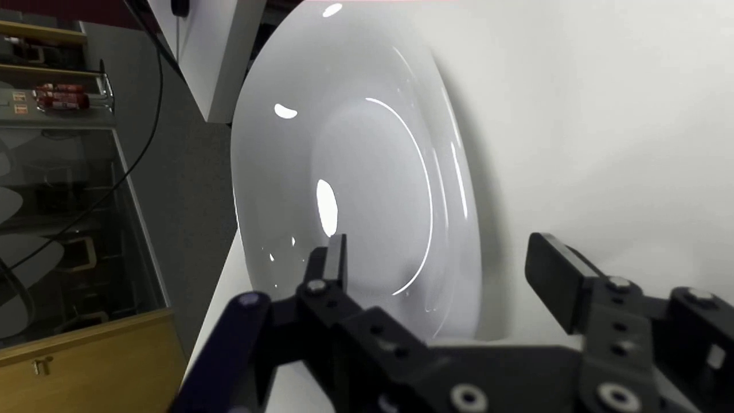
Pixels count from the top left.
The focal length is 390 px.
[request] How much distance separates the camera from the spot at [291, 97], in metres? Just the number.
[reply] 0.266
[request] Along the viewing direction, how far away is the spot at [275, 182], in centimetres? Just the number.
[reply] 29.7
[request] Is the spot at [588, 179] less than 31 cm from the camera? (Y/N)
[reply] Y
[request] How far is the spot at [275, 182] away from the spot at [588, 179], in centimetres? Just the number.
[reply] 21.2
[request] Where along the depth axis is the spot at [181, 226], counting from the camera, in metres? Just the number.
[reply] 3.176
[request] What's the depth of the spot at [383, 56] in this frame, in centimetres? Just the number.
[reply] 20.3
